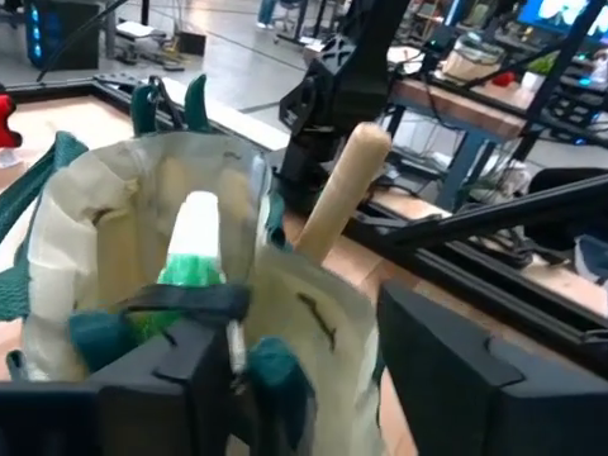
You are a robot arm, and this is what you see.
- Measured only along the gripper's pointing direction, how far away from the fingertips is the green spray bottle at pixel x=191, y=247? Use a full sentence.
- The green spray bottle at pixel x=191, y=247 lies ahead of the gripper tips, along the gripper axis, by 0.8 inches.
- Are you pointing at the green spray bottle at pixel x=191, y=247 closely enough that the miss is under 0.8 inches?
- no
